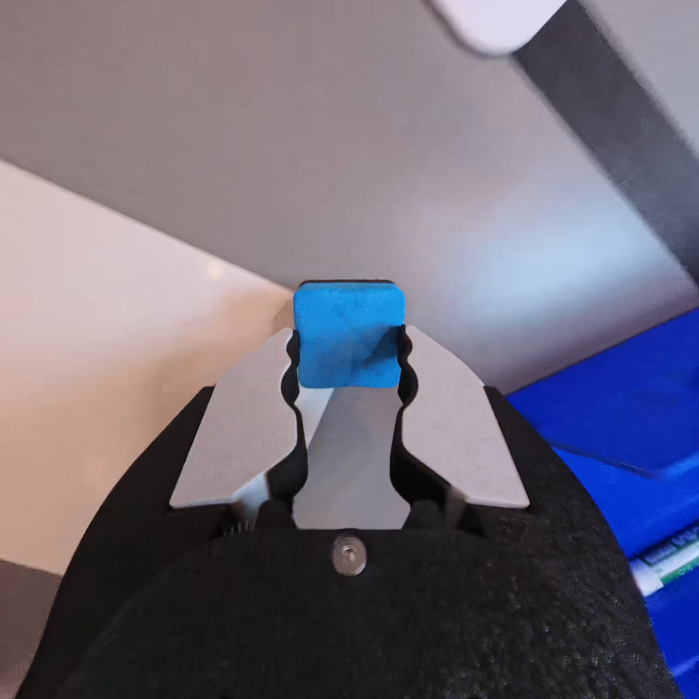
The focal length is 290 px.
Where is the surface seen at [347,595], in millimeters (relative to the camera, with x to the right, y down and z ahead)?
(0, 38, 45)

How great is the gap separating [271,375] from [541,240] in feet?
0.601

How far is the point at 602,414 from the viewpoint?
0.138 metres

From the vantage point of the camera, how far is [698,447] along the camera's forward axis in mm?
99

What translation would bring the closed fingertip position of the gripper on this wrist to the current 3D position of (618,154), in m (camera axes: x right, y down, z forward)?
(0.160, -0.108, 0.030)

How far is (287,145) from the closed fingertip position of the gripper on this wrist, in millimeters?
110

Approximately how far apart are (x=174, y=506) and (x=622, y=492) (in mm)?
296

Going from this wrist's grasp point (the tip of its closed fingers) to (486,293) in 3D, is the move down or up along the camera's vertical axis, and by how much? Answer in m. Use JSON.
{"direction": "up", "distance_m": 0.027}

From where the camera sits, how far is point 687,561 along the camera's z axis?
21.1cm

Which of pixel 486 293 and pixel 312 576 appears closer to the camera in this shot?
pixel 312 576

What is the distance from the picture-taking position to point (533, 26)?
15.4 centimetres

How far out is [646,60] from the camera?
165 mm

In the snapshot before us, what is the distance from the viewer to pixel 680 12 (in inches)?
6.37

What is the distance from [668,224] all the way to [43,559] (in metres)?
0.457

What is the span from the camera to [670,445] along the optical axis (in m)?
0.105

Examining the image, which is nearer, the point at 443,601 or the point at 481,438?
the point at 443,601

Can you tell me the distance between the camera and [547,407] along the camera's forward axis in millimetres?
163

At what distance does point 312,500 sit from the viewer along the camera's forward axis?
0.660 feet

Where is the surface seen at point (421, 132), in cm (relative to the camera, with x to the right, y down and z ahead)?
(4.0, -12.1, 16.4)

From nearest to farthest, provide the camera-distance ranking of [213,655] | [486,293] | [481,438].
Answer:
[213,655], [481,438], [486,293]

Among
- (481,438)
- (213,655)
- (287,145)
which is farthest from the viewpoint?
(287,145)

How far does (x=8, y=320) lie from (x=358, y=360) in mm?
198

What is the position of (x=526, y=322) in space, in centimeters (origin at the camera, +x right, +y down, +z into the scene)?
(11.5, -1.8, 19.0)

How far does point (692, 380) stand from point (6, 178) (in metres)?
0.348

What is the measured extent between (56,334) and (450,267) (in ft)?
0.766

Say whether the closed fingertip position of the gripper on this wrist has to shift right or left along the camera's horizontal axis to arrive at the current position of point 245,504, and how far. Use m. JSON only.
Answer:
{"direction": "left", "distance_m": 0.022}
